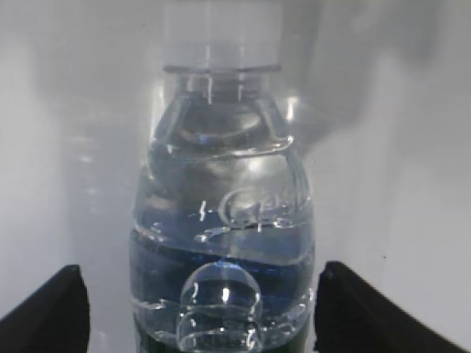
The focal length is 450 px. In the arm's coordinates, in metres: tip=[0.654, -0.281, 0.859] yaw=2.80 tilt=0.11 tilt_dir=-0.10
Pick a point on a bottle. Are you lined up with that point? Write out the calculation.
Bottle: pixel (222, 235)
Spot straight below the gripper: (199, 271)
Gap right in the picture ≈ 0.006 m
Gap up in the picture ≈ 0.008 m
Picture right, in the arm's axes = (cos(yaw), sin(yaw)) = (cos(2.80), sin(2.80)) = (-0.942, 0.335)
Picture up, in the arm's axes = (-sin(yaw), cos(yaw)) = (-0.335, -0.942)
Move = gap right × picture right + gap up × picture up = 0.006 × (-0.942, 0.335) + 0.008 × (-0.335, -0.942) = (-0.008, -0.006) m
Target = tip + move = (0.654, -0.281) + (-0.008, -0.006) = (0.646, -0.287) m
Distance to move = √((-0.008)² + (-0.006)²) = 0.010 m
Lined up (within 0.02 m)? 0.010 < 0.02, so yes
